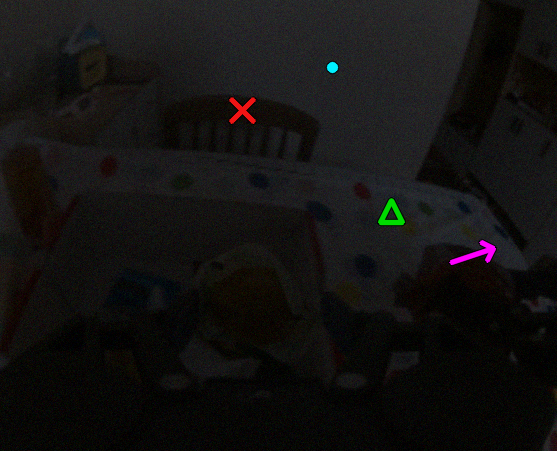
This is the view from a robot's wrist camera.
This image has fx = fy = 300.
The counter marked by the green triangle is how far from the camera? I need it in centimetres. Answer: Approximately 55.2 cm.
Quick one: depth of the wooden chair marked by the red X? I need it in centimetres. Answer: 79.6 cm.
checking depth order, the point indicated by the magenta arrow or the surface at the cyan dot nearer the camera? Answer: Closer: the point indicated by the magenta arrow
